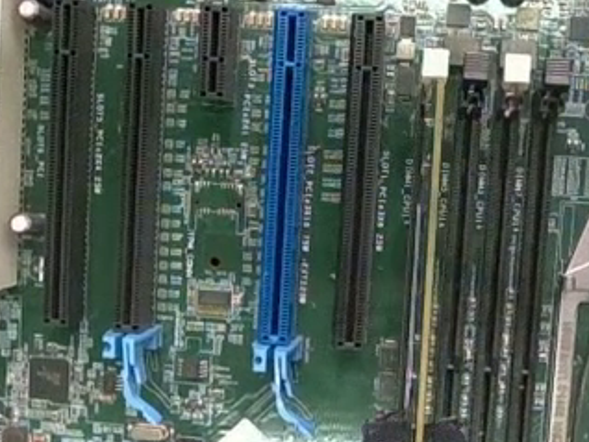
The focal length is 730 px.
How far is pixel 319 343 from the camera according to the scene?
208 mm

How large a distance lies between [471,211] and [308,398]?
0.231 feet

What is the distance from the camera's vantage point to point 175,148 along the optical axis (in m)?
0.211

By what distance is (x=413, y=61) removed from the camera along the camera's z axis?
0.199 meters

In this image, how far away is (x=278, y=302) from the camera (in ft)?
0.659

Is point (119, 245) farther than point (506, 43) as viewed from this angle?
Yes

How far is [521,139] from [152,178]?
0.338 ft

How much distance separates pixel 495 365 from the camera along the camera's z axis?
19.8 cm

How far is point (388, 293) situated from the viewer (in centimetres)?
20.4

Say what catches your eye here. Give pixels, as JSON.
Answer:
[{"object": "ram", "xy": [426, 291]}]

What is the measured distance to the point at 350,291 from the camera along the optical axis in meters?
0.200

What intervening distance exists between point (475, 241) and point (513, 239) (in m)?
0.011

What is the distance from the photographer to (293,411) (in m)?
0.200

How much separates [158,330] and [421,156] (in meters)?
0.089

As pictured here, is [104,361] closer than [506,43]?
No

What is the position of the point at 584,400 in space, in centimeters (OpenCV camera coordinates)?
(8.1, 5.0, 19.6)

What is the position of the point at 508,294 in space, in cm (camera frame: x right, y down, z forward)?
(5.9, 2.1, 19.7)

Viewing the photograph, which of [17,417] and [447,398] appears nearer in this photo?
[447,398]
